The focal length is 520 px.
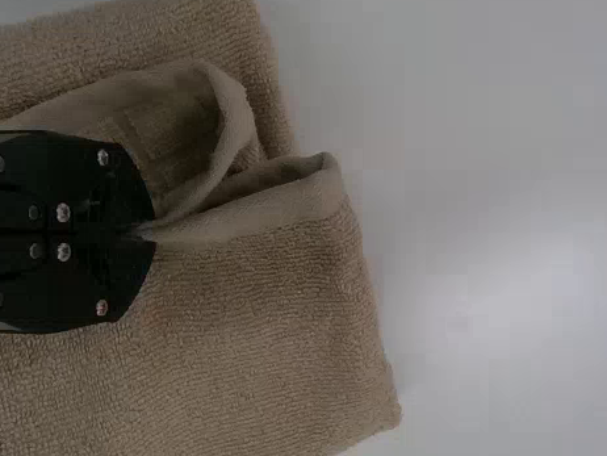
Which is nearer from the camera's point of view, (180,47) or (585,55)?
(180,47)

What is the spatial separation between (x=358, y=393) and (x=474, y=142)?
6.01 inches

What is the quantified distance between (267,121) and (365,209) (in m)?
0.070

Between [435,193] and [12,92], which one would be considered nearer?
[12,92]

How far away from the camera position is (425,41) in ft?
0.864

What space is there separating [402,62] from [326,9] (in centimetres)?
4.7

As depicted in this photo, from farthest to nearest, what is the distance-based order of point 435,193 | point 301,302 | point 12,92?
point 435,193, point 301,302, point 12,92

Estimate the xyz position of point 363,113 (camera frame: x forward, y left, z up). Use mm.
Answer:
(265, -31, 59)

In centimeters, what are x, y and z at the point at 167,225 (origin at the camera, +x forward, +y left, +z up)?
(22.6, 5.8, 0.1)

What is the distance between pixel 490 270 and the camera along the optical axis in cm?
30.6

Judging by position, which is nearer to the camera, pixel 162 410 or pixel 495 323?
pixel 162 410

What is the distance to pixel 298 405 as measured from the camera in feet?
0.783

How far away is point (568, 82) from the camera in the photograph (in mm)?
294

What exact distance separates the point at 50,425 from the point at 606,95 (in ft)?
1.104

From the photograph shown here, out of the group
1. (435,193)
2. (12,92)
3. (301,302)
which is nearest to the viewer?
(12,92)

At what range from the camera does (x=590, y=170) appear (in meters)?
0.312

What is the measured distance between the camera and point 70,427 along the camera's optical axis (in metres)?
0.203

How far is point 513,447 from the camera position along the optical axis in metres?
0.346

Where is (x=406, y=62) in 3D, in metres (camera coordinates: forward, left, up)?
(0.263, -0.053, 0.085)

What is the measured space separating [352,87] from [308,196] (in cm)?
6.2

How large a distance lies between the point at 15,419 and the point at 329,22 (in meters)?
0.215

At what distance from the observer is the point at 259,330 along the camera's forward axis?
9.15 inches

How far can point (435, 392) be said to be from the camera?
1.034 feet
